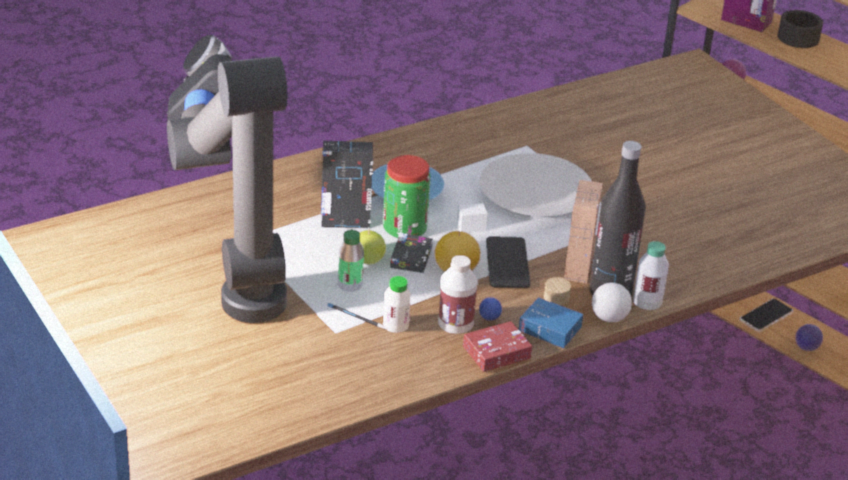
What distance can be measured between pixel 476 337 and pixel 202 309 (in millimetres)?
469

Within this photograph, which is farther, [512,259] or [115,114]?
[115,114]

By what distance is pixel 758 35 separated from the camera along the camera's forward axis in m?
3.81

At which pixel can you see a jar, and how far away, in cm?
(406, 196), 294.4 cm

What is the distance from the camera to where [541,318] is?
2.79 m

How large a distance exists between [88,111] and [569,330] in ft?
8.05

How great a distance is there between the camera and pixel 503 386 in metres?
3.92

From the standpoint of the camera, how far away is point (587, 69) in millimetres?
5189

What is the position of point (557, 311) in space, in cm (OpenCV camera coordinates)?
(22.6, 12.1, 280.8)

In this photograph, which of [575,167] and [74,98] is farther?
[74,98]

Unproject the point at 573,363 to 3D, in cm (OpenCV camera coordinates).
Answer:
(36.1, 29.8, 400.1)

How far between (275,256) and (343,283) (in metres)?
0.17

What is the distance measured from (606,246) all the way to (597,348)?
0.17 m

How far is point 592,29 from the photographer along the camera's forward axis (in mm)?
5409

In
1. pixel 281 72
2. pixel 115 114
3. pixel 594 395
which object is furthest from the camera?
pixel 115 114

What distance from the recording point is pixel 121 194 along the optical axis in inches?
176.75

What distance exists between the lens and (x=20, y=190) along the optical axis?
14.697ft

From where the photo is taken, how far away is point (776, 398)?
154.89 inches

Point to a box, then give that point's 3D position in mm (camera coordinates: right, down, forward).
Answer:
(411,253), at (-22, 24, 2935)
